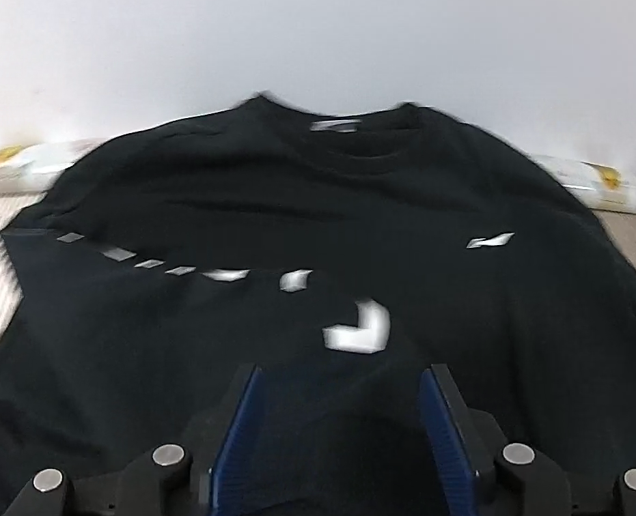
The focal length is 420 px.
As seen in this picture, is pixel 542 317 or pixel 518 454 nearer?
pixel 518 454

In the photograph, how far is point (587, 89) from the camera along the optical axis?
0.40 metres

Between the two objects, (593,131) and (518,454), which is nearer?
(518,454)

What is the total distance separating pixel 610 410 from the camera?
0.24 meters

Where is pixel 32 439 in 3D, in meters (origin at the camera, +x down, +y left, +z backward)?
(0.110, 0.178, -0.197)

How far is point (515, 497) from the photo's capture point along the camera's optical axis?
2.56 inches

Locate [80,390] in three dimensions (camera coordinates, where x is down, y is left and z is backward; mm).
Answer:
(79, 144, -216)

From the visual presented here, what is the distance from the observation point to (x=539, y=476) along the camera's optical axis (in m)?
0.06

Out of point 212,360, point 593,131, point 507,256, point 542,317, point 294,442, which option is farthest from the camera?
point 593,131

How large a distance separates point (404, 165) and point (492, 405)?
0.23 metres

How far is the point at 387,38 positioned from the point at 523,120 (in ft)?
0.63

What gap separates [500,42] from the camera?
1.185ft

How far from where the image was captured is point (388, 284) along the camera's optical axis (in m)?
0.32

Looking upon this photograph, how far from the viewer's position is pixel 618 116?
1.399ft

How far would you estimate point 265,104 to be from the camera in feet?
1.21

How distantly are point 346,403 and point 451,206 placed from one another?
0.747 feet

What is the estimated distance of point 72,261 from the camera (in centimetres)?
28.2

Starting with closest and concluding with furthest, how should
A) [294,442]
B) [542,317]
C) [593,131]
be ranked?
[294,442]
[542,317]
[593,131]

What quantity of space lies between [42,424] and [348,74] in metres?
0.38

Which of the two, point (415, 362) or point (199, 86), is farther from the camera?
point (199, 86)

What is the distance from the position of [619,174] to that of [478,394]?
1.374ft

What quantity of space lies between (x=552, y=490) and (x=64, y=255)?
1.094 feet

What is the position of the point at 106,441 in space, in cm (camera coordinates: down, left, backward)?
(10.7, 12.6, -20.8)
